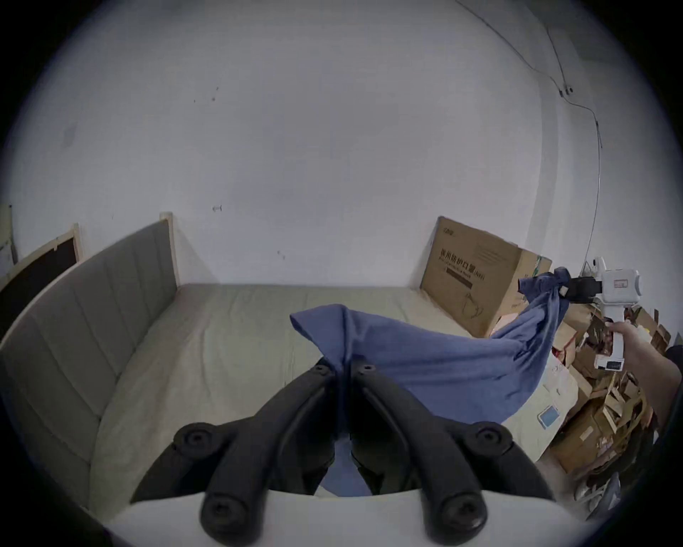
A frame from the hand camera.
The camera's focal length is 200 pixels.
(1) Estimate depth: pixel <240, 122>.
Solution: Its depth is about 67.2 cm.
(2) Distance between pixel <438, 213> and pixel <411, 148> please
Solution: I get 44.5 cm.
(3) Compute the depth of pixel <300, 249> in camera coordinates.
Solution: It's about 101.9 cm away.
